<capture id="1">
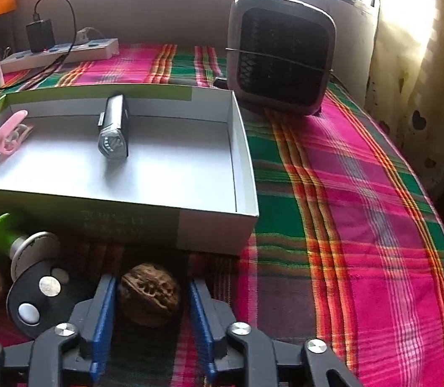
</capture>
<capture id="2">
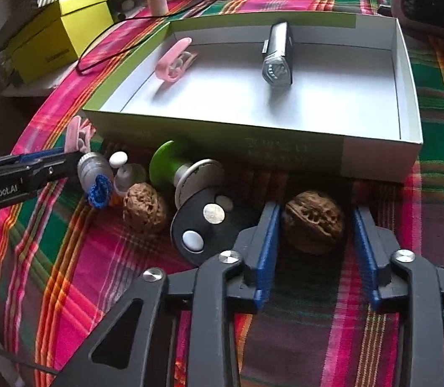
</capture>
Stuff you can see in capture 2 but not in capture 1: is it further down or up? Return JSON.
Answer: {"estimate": "down"}
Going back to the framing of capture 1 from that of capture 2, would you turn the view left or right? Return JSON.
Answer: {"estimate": "right"}
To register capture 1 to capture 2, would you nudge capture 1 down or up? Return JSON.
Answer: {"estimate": "up"}
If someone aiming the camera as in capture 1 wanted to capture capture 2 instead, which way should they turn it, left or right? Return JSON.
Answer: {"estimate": "left"}
